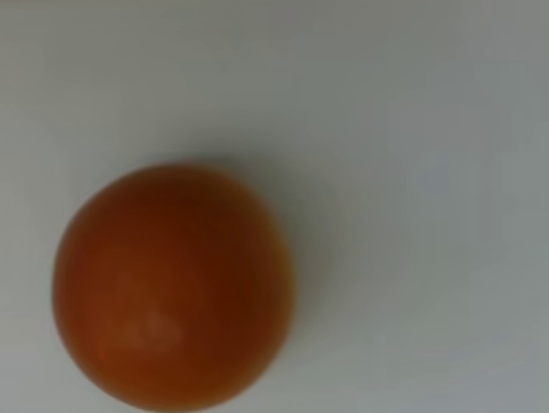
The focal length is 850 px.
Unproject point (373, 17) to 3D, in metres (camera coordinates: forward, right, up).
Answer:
(0.257, 0.029, 0.056)

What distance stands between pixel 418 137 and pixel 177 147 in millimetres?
73

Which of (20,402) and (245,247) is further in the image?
(20,402)

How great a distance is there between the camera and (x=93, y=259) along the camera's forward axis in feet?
0.703

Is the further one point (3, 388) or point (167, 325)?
point (3, 388)

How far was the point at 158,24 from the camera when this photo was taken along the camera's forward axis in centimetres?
26.3

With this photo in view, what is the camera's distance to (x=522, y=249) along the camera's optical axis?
0.252 metres

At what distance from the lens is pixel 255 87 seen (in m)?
0.260

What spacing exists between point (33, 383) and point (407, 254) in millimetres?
122

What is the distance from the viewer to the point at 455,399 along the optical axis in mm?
253

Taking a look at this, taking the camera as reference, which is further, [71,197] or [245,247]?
[71,197]

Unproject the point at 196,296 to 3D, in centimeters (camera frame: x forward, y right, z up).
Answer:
(21.0, -1.9, -2.2)

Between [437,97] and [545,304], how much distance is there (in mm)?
68

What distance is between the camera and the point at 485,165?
0.832 ft

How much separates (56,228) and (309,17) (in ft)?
0.330

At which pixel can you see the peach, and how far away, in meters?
[171,286], 0.209 meters

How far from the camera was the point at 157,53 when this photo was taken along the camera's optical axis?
0.862 ft

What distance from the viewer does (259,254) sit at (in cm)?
22.3
